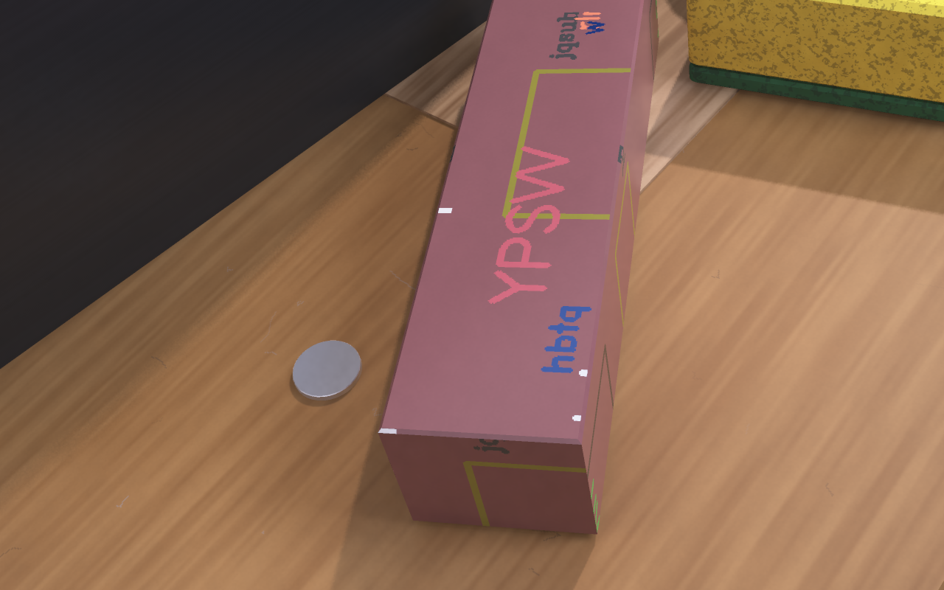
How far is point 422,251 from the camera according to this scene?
348 mm

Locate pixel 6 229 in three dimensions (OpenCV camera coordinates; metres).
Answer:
(-0.123, -0.017, 0.322)

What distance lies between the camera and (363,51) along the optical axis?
0.38m

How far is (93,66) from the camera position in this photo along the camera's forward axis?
1.037 ft

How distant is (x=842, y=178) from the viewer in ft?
1.11

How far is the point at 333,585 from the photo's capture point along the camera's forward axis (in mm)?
283

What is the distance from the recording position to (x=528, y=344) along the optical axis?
0.27 metres

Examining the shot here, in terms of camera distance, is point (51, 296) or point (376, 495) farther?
point (51, 296)

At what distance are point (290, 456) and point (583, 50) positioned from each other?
5.23 inches

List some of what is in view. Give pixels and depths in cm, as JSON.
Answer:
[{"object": "coin", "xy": [327, 370], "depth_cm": 32.2}]

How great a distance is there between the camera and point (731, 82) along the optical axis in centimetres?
36.6

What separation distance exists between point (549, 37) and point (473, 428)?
5.06 inches

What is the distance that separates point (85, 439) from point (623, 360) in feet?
0.47

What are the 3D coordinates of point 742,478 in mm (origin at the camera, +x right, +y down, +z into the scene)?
(63, 43, 284)

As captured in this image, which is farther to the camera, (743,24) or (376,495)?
(743,24)

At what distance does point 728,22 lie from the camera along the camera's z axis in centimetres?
34.9

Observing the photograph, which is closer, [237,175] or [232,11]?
[232,11]

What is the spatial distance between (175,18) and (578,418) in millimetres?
159
